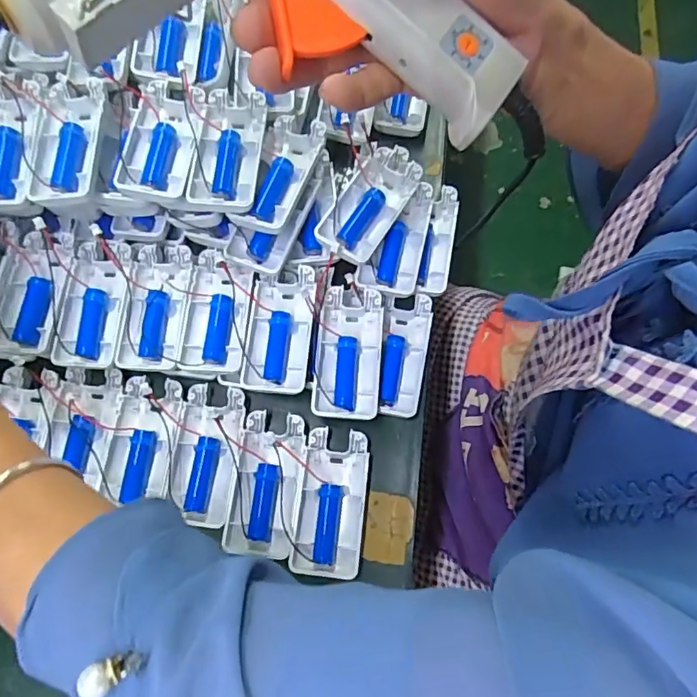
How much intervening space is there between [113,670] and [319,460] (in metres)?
0.212

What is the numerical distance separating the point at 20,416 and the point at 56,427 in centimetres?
3.5

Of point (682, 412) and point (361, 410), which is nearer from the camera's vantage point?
point (682, 412)

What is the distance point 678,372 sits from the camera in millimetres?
179

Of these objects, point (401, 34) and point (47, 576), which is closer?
point (47, 576)

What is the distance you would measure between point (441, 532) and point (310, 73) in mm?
447

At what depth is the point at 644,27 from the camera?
4.312ft

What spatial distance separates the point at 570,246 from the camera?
45.22 inches

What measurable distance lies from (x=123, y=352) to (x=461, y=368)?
35.4 centimetres

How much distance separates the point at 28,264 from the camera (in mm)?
387

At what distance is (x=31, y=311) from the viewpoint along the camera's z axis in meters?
0.370

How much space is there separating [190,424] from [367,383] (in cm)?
13.0

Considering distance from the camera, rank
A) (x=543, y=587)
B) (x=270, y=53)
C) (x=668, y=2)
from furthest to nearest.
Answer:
1. (x=668, y=2)
2. (x=270, y=53)
3. (x=543, y=587)

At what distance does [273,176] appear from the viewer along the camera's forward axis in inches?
14.28

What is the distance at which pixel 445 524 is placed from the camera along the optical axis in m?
0.523

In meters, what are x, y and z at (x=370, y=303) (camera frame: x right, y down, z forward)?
(0.016, -0.033, 0.374)

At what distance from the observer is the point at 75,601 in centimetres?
17.7

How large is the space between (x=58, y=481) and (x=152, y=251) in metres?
0.209

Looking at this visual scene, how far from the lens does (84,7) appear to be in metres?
0.174

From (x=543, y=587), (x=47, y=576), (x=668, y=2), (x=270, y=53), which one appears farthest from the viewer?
(x=668, y=2)

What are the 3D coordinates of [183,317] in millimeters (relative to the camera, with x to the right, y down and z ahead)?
(-119, -22, 371)

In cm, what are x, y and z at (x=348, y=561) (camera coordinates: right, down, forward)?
(0.0, 14.1, 33.9)

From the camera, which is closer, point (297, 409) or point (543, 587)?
point (543, 587)
